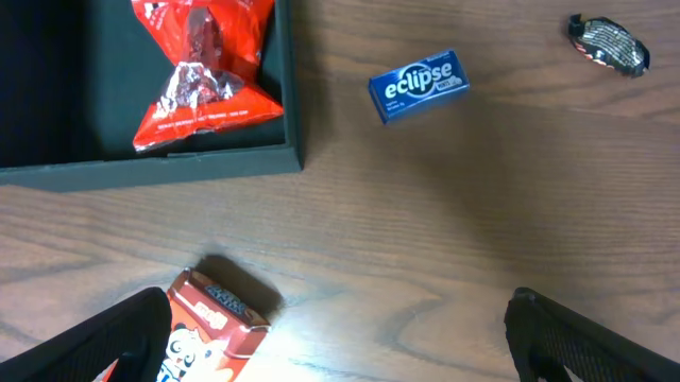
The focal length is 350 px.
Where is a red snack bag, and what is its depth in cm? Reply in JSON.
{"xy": [208, 102], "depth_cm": 24.5}
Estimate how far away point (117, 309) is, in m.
0.073
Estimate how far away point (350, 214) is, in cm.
29.0
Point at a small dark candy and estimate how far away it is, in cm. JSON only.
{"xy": [602, 40], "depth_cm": 30.0}
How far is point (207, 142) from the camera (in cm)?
29.4
